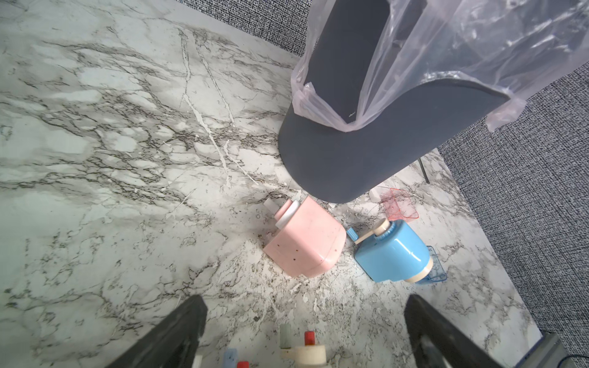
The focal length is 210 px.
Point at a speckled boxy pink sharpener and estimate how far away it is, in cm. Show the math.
Position in the image: (305, 238)
Opposite edges: (303, 275), (305, 197)
Apparent span = √((305 - 303)² + (275 - 197)²) = 78 px
True span ≈ 7.9 cm
Depth = focal length · true span / apparent span = 210 · 7.9 / 78 = 21.3 cm
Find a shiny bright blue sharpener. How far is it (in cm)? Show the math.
Position in the image: (392, 252)
Opposite edges: (395, 281), (397, 220)
Apparent span = √((397 - 395)² + (281 - 220)²) = 61 px
True span ≈ 7.7 cm
Depth = focal length · true span / apparent span = 210 · 7.7 / 61 = 26.5 cm
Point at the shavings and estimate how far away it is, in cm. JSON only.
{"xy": [295, 287], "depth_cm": 24.7}
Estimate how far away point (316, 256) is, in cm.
19.6
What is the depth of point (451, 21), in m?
0.133
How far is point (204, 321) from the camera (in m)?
0.094
